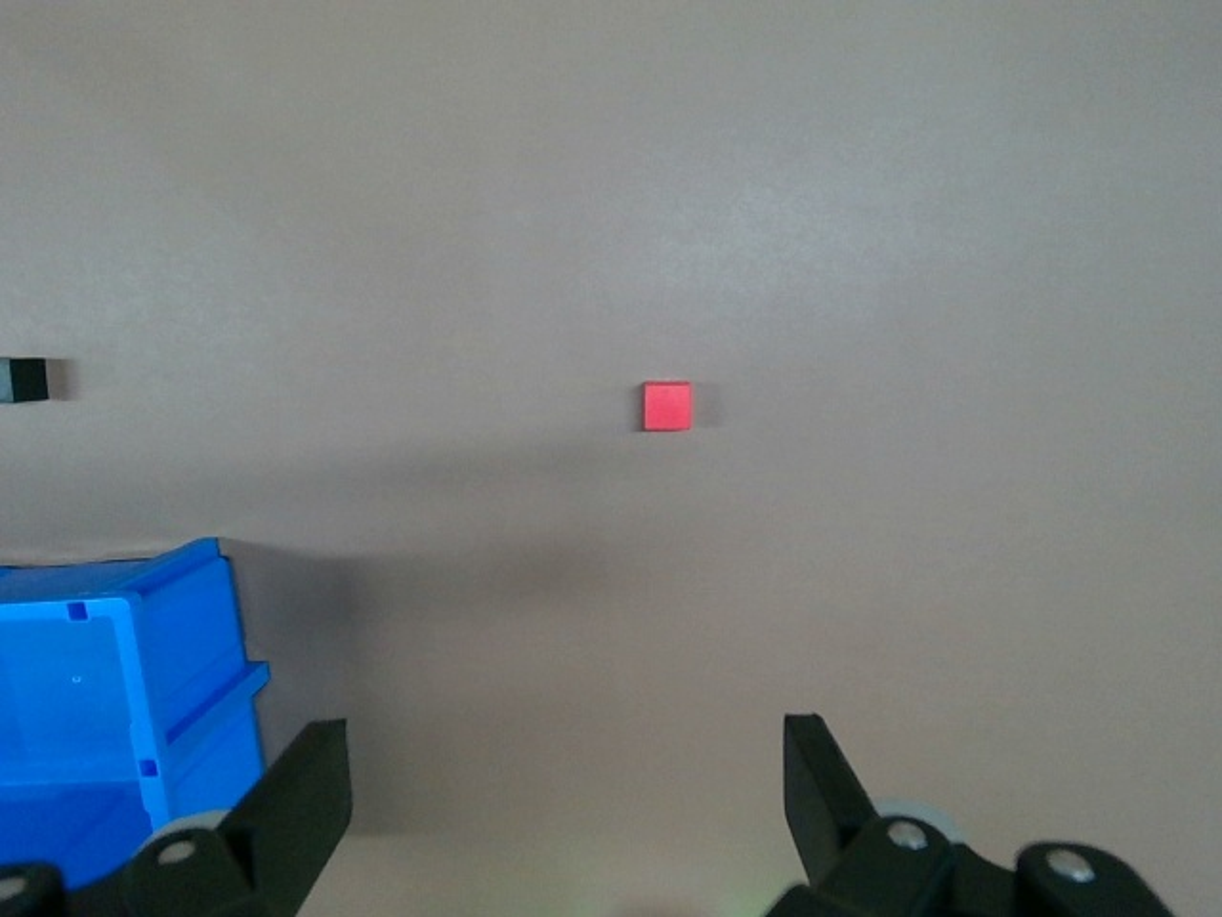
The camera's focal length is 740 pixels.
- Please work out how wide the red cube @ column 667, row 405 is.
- Around 4.2 centimetres across.
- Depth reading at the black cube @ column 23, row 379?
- Its depth is about 59.1 centimetres.
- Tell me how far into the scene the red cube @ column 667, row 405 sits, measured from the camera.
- It's roughly 56.5 centimetres from the lens.
